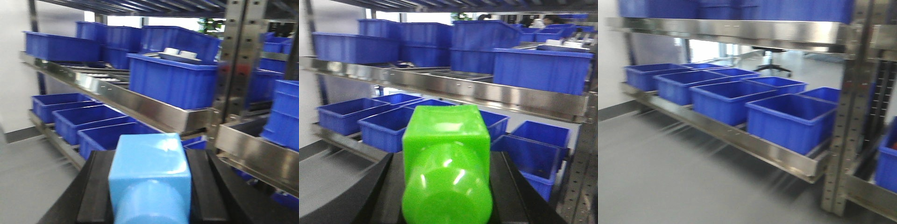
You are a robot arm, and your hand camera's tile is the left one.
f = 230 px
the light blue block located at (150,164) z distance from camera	0.09 m
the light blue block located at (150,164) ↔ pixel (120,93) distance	0.93 m
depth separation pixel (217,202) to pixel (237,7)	0.66 m
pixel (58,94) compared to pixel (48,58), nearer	pixel (48,58)
